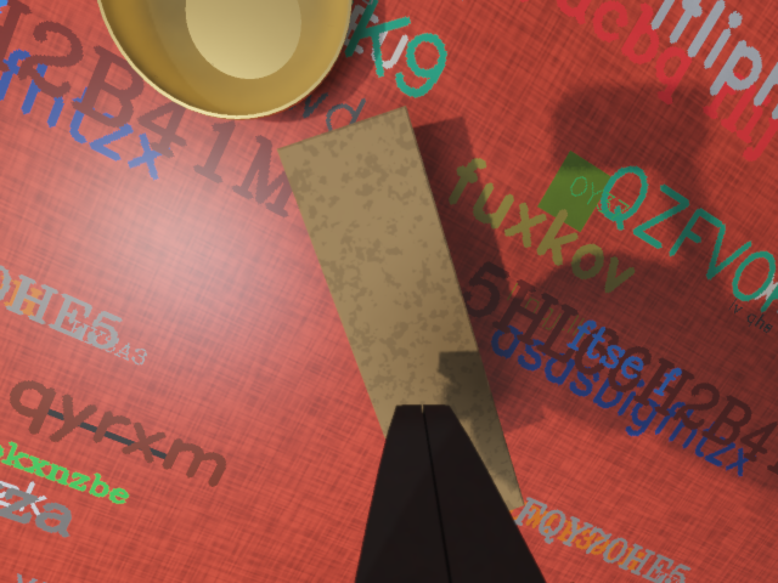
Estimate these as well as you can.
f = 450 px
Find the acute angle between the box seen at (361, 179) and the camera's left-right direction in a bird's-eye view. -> 72°
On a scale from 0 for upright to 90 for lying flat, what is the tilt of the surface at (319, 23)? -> 49°
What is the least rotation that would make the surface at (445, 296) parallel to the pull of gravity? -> 90°
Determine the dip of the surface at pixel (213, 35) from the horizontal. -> 0°
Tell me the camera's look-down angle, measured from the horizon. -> 76°
